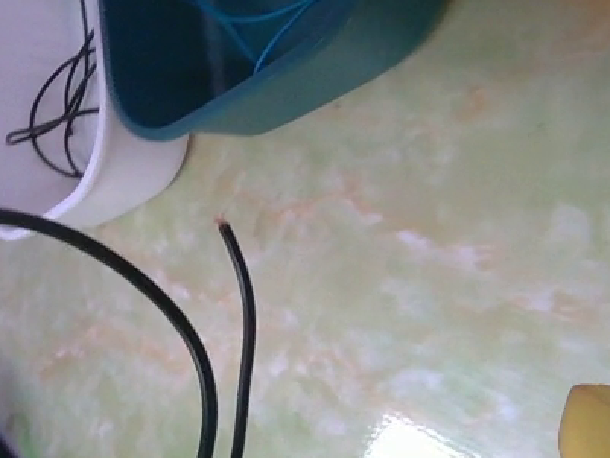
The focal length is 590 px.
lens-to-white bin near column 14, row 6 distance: 41.9 cm.
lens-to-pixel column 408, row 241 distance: 24.1 cm.
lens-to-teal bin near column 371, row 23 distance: 20.0 cm.
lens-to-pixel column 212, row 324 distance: 31.8 cm.
